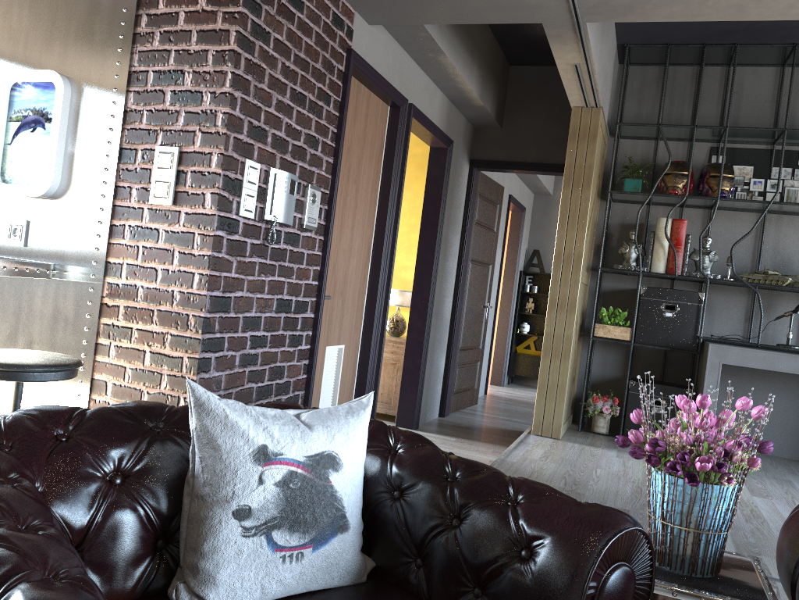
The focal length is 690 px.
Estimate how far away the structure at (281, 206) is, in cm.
345.1
